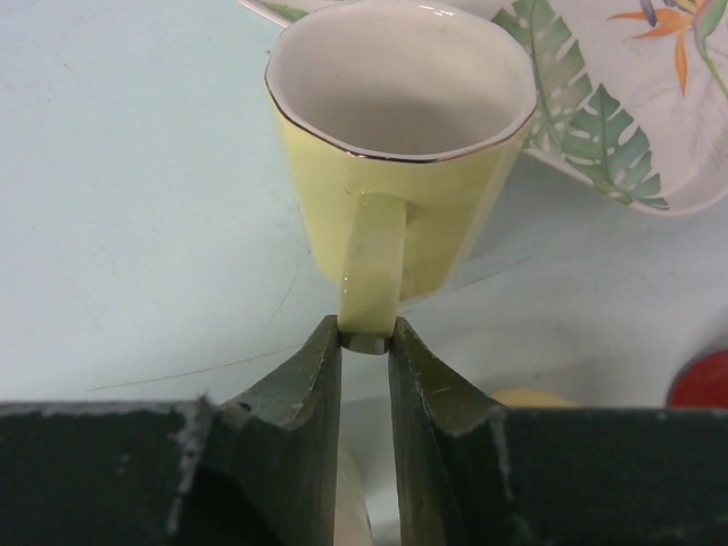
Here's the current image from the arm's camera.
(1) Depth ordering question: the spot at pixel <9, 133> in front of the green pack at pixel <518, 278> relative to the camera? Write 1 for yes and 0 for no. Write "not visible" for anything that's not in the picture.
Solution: not visible
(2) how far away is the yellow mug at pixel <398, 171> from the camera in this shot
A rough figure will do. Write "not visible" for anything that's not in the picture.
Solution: 12 cm
